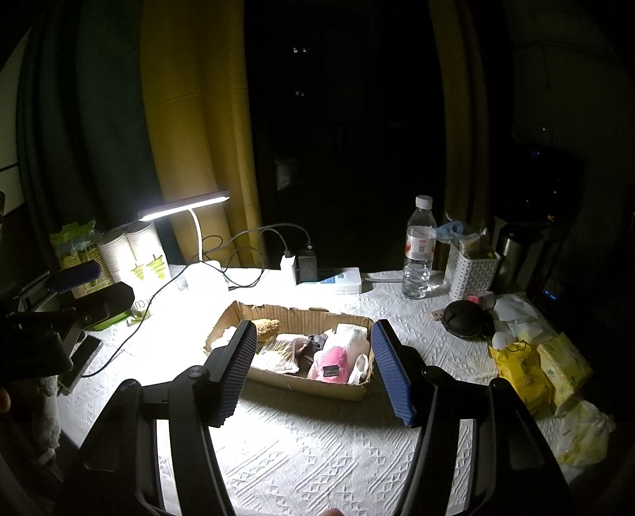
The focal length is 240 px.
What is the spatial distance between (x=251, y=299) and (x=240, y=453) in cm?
35.2

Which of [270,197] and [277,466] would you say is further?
[270,197]

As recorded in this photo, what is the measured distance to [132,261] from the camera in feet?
1.425

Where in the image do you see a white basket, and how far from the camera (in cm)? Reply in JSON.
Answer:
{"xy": [470, 274], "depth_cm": 44.4}

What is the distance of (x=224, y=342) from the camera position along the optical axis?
38.4cm

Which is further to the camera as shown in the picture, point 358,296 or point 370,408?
point 358,296

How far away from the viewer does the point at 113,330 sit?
433 millimetres

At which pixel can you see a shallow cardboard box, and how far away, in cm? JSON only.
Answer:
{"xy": [314, 387], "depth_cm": 31.1}

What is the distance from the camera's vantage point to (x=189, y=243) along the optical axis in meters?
0.674

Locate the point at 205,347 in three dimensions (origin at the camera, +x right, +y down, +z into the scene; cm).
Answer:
(-17.7, 14.3, 35.3)

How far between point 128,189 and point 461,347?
2.987 ft

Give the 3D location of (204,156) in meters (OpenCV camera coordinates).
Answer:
(-0.292, -0.276, 0.569)

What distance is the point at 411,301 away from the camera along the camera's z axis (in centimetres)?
51.2

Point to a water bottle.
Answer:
[418, 247]

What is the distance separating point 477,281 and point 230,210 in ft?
2.248

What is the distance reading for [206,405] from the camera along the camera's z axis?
6.7 centimetres

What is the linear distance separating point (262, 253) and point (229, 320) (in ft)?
1.281

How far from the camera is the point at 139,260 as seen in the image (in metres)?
0.444

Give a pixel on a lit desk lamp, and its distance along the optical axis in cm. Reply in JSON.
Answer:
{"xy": [184, 204], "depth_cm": 34.1}

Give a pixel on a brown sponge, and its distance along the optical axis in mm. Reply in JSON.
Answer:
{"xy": [266, 327], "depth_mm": 377}

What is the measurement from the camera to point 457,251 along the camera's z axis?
47.3 cm
